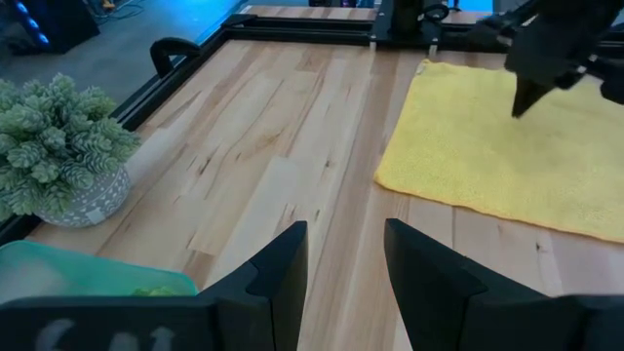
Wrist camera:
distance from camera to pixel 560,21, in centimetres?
It's about 29.5 cm away.
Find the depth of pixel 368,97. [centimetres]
The depth is 48.2 cm.
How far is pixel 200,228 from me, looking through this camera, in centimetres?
Pixel 200,228 sits about 33.9 cm away.
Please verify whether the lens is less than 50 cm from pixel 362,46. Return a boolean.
False
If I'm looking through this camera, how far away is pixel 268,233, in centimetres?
I'd estimate 32.8 cm.
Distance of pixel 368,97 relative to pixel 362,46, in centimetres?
Straight line: 17.4 cm.
